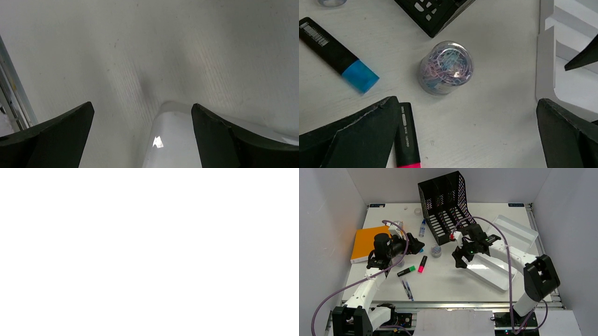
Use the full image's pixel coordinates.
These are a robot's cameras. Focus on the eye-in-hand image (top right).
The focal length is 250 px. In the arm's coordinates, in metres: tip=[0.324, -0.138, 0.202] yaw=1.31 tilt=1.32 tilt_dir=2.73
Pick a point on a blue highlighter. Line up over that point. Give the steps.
Blue highlighter: pixel (336, 55)
Going straight down, the gripper lands at: (399, 140)
Offset right in the picture ~ -0.082 m
Offset up in the picture ~ 0.086 m
Picture right, in the arm's axes = (cos(yaw), sin(yaw)) = (cos(1.31), sin(1.31)) = (0.258, 0.966)
Picture up, in the arm's axes = (-sin(yaw), cos(yaw)) = (-0.966, 0.258)
Move = offset right * picture right + offset up * picture up = -0.082 * (0.258, 0.966) + 0.086 * (-0.966, 0.258) = (-0.104, -0.057) m
Target = tip + move = (0.324, -0.138) + (-0.104, -0.057) = (0.220, -0.195) m
Distance to move = sqrt((-0.104)**2 + (-0.057)**2) = 0.119 m
Lined up already (within 0.02 m)? 0.119 >= 0.02, so no
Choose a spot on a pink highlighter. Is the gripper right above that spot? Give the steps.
Pink highlighter: pixel (408, 153)
Going straight down, the gripper lands at: (399, 140)
Offset right in the picture ~ 0.011 m
Offset up in the picture ~ -0.014 m
Picture right, in the arm's axes = (cos(yaw), sin(yaw)) = (cos(1.31), sin(1.31)) = (0.258, 0.966)
Picture up, in the arm's axes = (-sin(yaw), cos(yaw)) = (-0.966, 0.258)
Move = offset right * picture right + offset up * picture up = 0.011 * (0.258, 0.966) + (-0.014) * (-0.966, 0.258) = (0.016, 0.007) m
Target = tip + move = (0.324, -0.138) + (0.016, 0.007) = (0.340, -0.131) m
Distance to move = sqrt(0.016**2 + 0.007**2) = 0.017 m
Lined up (within 0.02 m)? 0.017 < 0.02, so yes
